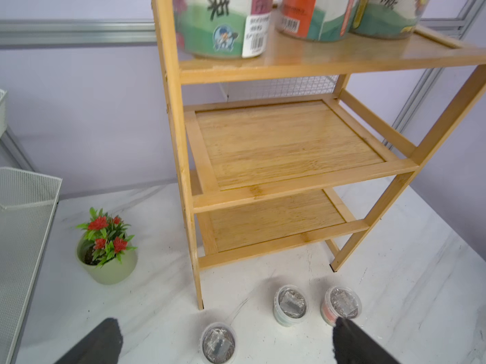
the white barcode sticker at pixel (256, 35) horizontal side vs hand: right
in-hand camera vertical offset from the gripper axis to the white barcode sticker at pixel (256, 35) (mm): up 114
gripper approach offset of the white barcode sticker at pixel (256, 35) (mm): 146
